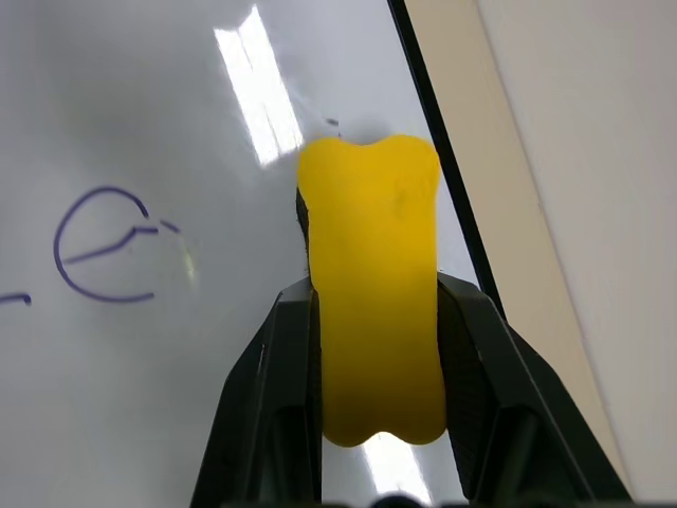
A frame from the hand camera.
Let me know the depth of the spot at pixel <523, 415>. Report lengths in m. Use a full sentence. Seen from the camera, the spot at pixel <523, 415> lies at a depth of 0.061 meters.
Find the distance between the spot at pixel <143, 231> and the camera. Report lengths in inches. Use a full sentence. In this image, the depth of the spot at pixel <143, 231> is roughly 4.4 inches.
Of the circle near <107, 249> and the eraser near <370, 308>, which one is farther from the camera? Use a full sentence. Between the circle near <107, 249> and the eraser near <370, 308>, the one that lies farther from the camera is the circle.
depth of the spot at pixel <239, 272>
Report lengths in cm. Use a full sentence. The spot at pixel <239, 272> sits 11.4 centimeters from the camera.
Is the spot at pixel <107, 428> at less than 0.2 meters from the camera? Yes
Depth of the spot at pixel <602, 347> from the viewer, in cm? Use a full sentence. The spot at pixel <602, 347> lies at roughly 13.6 centimeters from the camera.
